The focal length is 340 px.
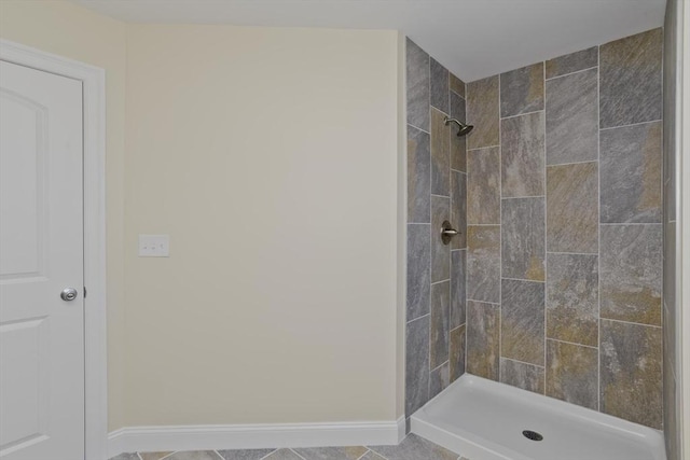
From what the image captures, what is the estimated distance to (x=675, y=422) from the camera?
1326 mm

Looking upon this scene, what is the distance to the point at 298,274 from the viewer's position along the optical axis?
189 centimetres

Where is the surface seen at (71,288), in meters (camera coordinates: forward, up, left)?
(1.68, -0.29, 1.36)

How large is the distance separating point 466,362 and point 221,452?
70.0 inches

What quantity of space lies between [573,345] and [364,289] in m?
1.39

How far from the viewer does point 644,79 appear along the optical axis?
188 centimetres

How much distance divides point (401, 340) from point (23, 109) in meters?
2.20

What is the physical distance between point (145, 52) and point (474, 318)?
271 cm

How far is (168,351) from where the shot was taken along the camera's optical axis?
1839mm

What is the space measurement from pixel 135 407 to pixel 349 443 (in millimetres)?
1188

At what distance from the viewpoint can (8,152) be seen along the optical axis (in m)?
1.51

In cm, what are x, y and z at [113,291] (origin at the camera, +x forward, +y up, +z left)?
(178, -33, 123)

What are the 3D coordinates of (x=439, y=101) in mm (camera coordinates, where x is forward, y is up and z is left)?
(2250, 858, -631)

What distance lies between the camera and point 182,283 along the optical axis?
1841mm

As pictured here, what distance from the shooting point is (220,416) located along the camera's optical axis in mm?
1859

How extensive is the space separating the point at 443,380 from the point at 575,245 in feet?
4.05

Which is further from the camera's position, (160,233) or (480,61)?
(480,61)

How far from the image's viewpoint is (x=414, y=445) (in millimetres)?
1879

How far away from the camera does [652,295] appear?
1.86m

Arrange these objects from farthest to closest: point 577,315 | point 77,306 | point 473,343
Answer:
1. point 473,343
2. point 577,315
3. point 77,306

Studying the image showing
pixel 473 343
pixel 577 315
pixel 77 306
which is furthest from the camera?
pixel 473 343

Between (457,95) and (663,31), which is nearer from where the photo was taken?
(663,31)
